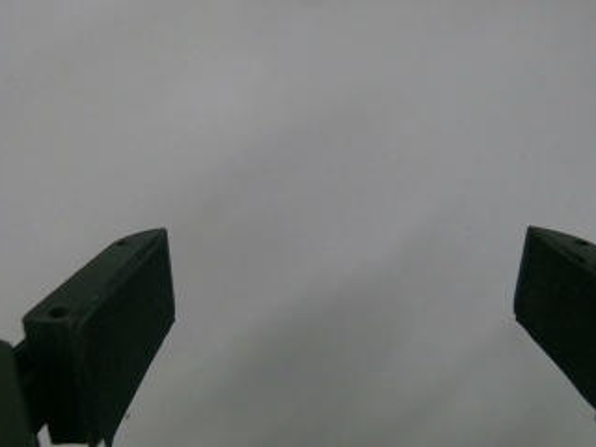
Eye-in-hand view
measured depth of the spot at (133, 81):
8.2 inches
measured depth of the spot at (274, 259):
6.0 inches
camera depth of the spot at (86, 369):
2.5 inches
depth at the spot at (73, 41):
9.1 inches
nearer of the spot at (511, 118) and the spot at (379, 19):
The spot at (511, 118)
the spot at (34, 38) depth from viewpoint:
9.4 inches
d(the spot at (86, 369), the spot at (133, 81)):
7.2 inches
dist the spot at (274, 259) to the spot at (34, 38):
8.3 inches
